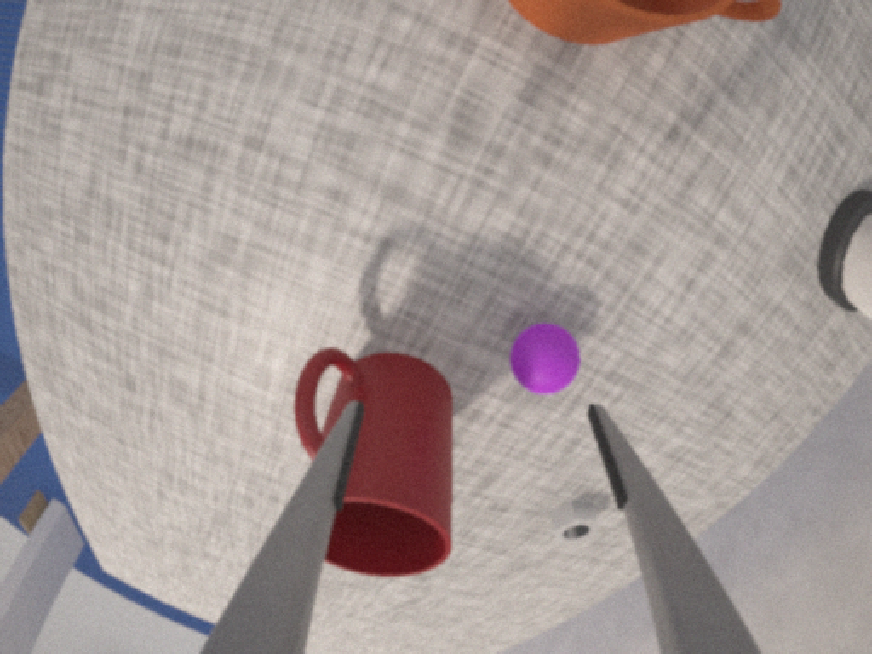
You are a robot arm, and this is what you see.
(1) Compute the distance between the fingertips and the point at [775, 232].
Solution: roughly 228 mm
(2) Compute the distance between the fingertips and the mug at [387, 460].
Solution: roughly 69 mm
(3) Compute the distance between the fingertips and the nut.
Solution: roughly 247 mm
